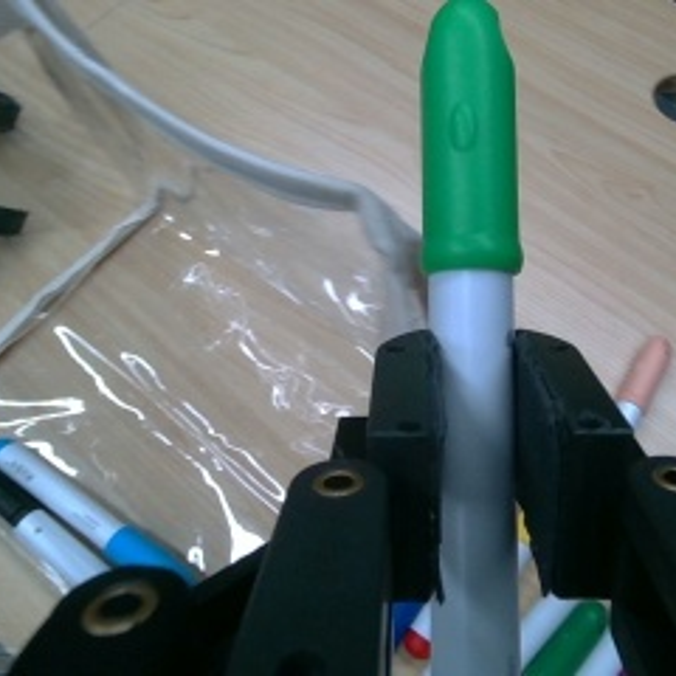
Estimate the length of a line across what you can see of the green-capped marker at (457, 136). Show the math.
Actual size ~ 1.7 cm
Endpoints: (423, 136), (514, 136)
Size in the image = 514 - 423 = 91 px
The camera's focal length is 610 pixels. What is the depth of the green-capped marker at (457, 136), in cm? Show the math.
Distance from the camera = focal length * actual size / size in the image = 610 * 1.7 / 91 = 11.4 cm
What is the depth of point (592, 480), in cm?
7.7
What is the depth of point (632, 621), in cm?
7.3
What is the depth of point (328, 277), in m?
0.370
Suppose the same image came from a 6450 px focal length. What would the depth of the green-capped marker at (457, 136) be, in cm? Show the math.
Distance from the camera = focal length * actual size / size in the image = 6450 * 1.7 / 91 = 120.5 cm
